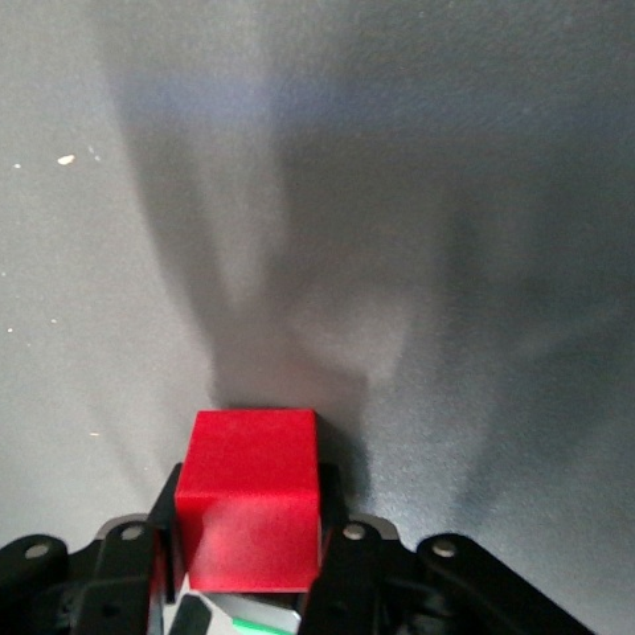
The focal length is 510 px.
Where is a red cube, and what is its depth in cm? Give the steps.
Location: (246, 495)
Endpoints: (247, 410), (247, 592)
Size in pixels = 592 - 410 = 182 px
Actual size ≈ 4.8 cm
Distance from the camera = focal length · actual size / size in pixels = 510 · 4.8 / 182 = 13.5 cm
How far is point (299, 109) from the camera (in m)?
0.098
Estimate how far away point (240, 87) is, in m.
0.098
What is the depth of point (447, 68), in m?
0.086
